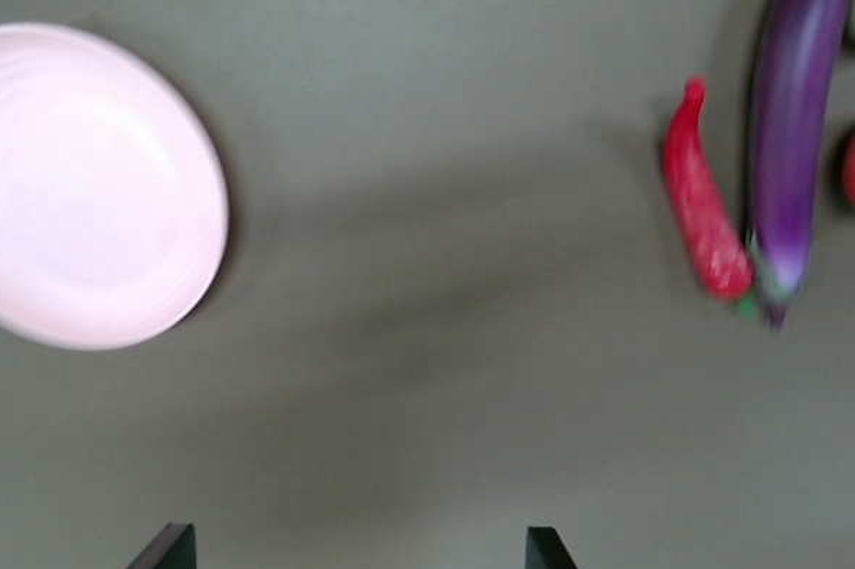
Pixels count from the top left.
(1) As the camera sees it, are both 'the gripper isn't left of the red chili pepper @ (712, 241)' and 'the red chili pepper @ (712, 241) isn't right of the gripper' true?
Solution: No
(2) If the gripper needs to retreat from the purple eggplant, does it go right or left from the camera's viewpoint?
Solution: Left
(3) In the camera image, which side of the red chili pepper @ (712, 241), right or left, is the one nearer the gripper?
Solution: Left
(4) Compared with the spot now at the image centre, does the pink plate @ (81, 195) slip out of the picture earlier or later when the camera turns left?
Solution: Later
